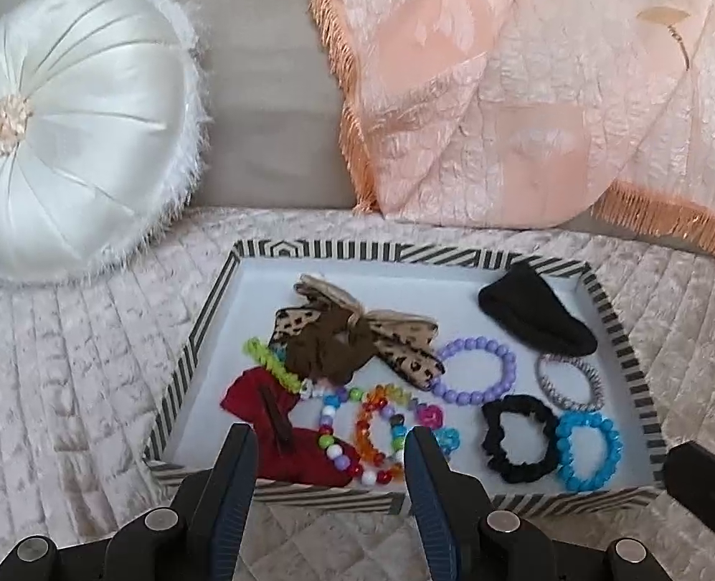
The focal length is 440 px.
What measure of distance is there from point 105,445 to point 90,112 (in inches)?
12.34

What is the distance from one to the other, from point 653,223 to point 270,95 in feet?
1.59

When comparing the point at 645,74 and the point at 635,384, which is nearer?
the point at 635,384

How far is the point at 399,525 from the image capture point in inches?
9.15

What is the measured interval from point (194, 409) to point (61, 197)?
263 mm

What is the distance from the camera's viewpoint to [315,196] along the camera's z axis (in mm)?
549

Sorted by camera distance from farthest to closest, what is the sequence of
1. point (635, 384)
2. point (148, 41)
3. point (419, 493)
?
point (148, 41) → point (635, 384) → point (419, 493)

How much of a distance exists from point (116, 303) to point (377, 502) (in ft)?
1.04

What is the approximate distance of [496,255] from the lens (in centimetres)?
38.5

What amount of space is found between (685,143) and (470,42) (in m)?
0.28

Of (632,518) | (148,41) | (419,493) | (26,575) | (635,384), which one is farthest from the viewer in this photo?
(148,41)

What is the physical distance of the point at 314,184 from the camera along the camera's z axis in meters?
0.54

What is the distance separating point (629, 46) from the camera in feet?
1.24

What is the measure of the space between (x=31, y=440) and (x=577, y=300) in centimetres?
48.5

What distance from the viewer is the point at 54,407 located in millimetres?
284

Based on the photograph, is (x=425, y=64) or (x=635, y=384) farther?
(x=425, y=64)

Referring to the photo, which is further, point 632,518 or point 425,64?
point 425,64

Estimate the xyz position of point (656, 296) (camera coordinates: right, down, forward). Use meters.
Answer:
(0.327, -0.002, 0.404)

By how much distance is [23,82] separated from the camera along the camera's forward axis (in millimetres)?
341

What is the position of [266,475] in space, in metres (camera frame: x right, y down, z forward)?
(-0.052, 0.107, 0.237)

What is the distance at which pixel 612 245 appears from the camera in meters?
0.48

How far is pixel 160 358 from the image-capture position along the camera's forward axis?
333mm

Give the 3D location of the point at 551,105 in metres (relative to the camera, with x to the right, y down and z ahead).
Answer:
(0.209, -0.203, 0.417)
